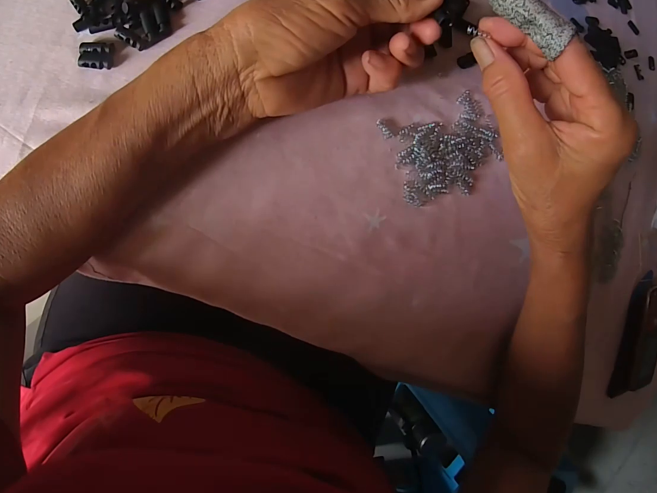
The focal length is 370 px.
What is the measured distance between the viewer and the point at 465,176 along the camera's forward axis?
0.801 ft

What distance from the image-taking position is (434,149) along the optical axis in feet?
0.77

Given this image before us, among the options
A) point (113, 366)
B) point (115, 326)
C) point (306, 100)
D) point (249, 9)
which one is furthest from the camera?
point (115, 326)

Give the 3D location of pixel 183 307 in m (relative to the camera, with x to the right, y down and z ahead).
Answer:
(-0.131, 0.056, 0.314)

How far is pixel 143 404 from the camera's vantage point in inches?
7.55

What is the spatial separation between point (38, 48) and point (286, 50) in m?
0.19

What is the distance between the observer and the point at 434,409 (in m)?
0.57

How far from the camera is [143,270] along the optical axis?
0.21 meters

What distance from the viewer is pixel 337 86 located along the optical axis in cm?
19.2

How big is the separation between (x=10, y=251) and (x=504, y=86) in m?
0.26

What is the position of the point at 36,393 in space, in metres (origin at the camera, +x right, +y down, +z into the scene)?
(-0.254, 0.132, 0.230)

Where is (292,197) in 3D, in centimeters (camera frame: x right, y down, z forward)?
(-2.2, -3.0, 22.3)

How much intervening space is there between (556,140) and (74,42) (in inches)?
11.49

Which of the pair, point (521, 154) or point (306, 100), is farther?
point (306, 100)

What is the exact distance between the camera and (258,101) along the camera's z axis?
0.17 m

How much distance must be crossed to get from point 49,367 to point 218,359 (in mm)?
161

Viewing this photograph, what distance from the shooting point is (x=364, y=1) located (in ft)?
0.48

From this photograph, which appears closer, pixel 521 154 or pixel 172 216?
pixel 521 154

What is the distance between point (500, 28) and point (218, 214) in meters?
0.19

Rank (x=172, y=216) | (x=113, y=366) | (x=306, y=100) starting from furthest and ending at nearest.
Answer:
(x=113, y=366) > (x=172, y=216) > (x=306, y=100)

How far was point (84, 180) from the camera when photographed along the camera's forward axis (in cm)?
14.7

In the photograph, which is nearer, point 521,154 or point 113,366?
point 521,154

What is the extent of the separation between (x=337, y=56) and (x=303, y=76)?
0.03 m
